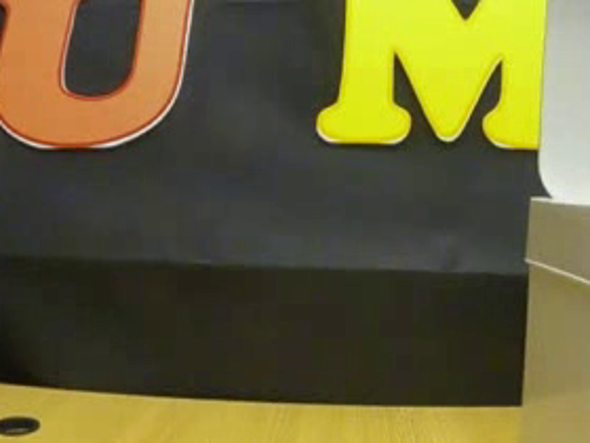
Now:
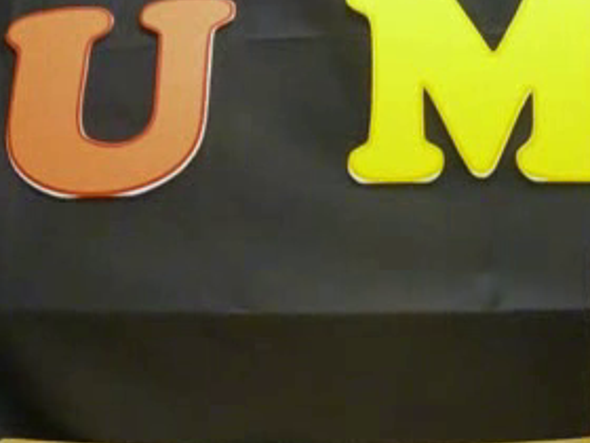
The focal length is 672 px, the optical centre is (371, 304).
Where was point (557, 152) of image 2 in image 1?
[522, 119]
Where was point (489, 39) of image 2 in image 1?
[462, 7]
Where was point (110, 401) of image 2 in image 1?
[76, 348]
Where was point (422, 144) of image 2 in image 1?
[391, 107]
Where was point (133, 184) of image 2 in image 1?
[109, 137]
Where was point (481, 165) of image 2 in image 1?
[447, 129]
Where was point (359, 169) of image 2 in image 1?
[327, 129]
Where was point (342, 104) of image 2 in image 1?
[315, 66]
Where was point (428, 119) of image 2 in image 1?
[398, 83]
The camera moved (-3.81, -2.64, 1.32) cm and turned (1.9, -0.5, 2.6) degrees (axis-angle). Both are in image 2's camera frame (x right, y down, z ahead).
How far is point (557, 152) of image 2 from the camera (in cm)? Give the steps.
In image 1: (522, 119)
Lens distortion: too large to triangulate
Depth by eye ≈ 73.3 cm
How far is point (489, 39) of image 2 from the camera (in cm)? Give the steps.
In image 1: (462, 7)
Lens distortion: too large to triangulate
Depth by eye ≈ 72.1 cm
